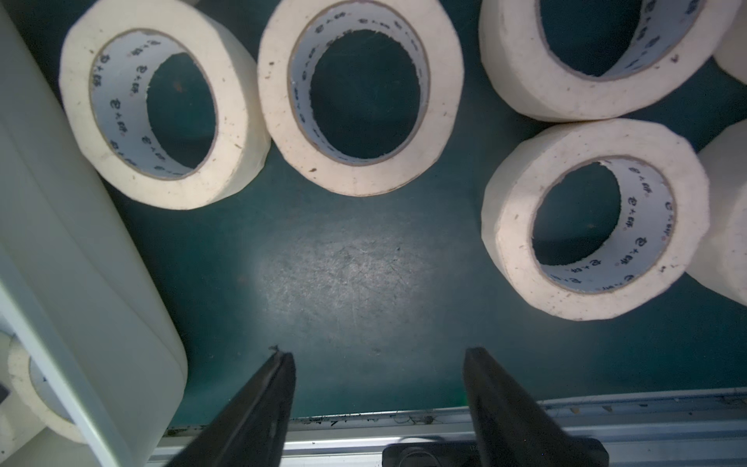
the masking tape roll near <120, 41> alignment move from the gripper's centerline	0.151 m left, 0.111 m up
the masking tape roll near <120, 41> distance from lens	0.155 m
